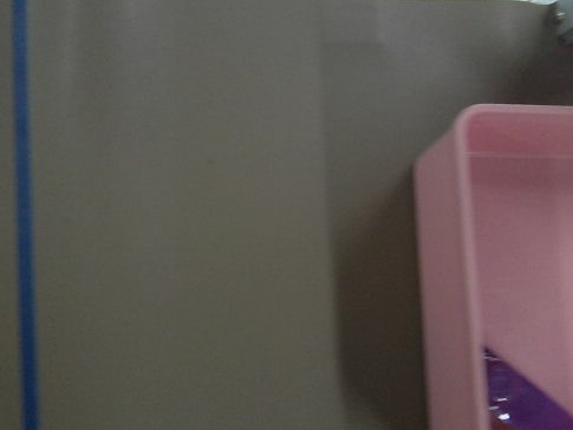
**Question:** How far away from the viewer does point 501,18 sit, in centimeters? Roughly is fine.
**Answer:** roughly 40 cm

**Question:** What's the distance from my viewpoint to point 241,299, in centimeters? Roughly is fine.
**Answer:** roughly 37 cm

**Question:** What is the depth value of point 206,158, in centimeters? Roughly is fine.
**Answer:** roughly 37 cm

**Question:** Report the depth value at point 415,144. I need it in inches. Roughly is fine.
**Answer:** roughly 15 in

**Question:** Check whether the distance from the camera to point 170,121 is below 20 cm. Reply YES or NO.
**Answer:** NO

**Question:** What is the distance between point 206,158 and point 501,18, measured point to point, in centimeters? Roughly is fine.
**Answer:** roughly 24 cm

